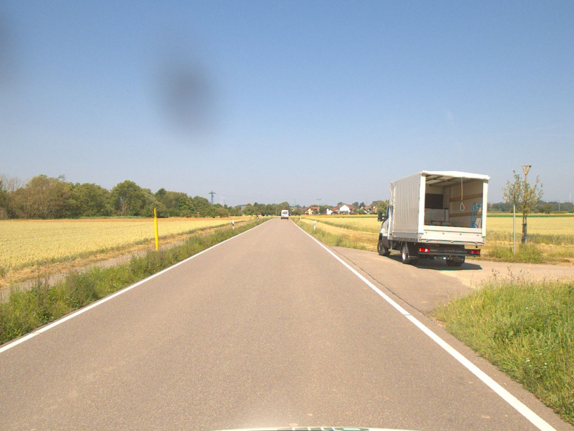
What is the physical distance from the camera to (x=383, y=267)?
17105mm

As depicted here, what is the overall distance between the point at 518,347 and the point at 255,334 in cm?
312

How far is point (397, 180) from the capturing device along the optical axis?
68.7 feet

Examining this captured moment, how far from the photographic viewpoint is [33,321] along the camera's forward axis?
27.8 ft

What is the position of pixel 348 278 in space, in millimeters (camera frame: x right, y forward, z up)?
(1473, 13862, -1436)

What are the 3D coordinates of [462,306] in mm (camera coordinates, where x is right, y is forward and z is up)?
(2867, 9424, -1409)

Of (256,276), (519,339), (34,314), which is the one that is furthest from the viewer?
(256,276)

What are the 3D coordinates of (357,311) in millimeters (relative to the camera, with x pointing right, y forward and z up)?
(1102, 9106, -1435)

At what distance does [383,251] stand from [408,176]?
4.91 metres

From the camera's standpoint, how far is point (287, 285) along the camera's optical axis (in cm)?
1220

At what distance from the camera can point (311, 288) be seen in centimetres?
1187

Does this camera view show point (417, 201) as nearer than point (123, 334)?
No

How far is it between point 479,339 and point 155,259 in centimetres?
1178

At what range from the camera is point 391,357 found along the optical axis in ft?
20.6

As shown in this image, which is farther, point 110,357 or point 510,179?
point 510,179

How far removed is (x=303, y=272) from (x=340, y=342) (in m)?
8.14

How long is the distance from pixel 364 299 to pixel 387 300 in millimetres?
418

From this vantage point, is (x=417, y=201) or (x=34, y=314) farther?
(x=417, y=201)

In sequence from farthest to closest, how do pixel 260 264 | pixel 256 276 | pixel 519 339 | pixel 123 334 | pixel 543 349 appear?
pixel 260 264, pixel 256 276, pixel 123 334, pixel 519 339, pixel 543 349

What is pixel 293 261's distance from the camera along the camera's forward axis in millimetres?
18345

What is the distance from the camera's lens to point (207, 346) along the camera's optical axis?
6754 mm

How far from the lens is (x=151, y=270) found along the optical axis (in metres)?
16.2

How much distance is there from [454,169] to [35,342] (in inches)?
536
